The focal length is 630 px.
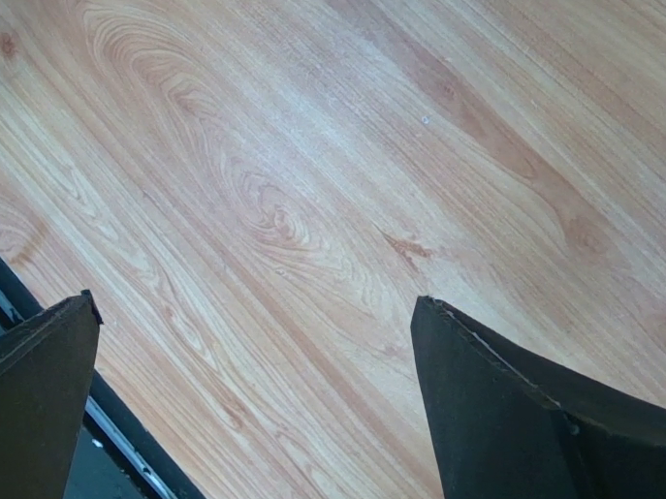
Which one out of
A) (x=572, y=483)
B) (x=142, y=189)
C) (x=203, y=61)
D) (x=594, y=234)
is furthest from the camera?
(x=142, y=189)

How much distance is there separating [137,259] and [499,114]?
210 mm

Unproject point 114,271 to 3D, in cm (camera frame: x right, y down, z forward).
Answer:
(-13.1, 1.3, 36.1)

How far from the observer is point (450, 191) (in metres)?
0.290

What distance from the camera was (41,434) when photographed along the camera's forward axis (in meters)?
0.108

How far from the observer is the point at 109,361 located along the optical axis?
0.379 metres

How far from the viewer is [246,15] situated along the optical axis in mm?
299

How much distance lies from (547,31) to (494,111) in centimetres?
3.7

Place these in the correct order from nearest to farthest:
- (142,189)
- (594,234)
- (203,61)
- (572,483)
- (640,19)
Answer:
(572,483) < (640,19) < (594,234) < (203,61) < (142,189)

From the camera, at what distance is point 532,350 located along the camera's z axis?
0.968ft

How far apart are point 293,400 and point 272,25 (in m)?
0.196

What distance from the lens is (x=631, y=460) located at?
0.217 ft

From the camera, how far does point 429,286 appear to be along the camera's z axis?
303mm

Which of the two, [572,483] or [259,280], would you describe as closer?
[572,483]

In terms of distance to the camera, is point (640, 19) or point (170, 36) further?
point (170, 36)

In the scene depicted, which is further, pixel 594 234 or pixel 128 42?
pixel 128 42

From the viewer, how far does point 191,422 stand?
369 millimetres

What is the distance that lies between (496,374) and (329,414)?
248 millimetres

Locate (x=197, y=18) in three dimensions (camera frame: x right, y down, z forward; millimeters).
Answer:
(-69, -117, 308)

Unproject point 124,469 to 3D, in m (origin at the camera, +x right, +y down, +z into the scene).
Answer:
(-0.137, 0.144, 0.397)

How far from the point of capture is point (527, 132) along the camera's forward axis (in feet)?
0.898

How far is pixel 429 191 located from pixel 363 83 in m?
0.058

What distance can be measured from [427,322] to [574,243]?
6.41 inches
